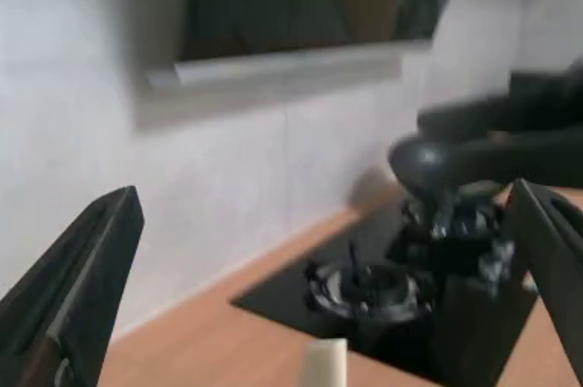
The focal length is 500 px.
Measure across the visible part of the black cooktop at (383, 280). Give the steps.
True size ≈ 41.5 cm
Edges: (310, 252), (519, 332)
Size in the image = √((519 − 310)² + (332 − 252)²) = 224 px
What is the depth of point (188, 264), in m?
0.878
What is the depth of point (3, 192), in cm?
59.0
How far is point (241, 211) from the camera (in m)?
0.977
